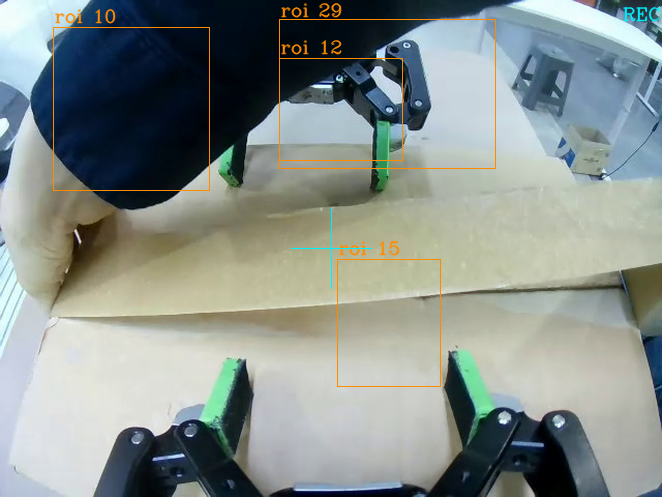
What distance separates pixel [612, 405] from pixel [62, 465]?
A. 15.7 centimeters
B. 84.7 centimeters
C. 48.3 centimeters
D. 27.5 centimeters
D.
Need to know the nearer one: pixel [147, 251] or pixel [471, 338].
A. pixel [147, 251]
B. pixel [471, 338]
B.
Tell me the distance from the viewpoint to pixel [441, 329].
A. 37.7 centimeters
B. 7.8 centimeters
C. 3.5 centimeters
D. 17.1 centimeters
D.
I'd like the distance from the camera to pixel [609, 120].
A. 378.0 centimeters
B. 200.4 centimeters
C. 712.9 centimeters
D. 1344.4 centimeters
B.
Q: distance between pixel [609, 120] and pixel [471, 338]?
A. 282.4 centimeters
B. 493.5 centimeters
A.
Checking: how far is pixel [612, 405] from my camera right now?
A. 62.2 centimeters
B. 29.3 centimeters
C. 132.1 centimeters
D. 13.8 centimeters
D.
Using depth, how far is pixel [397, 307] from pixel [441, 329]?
2.4 centimeters
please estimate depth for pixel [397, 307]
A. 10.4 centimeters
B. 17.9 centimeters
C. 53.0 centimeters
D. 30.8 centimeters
B.
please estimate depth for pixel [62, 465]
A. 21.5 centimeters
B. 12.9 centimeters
B.
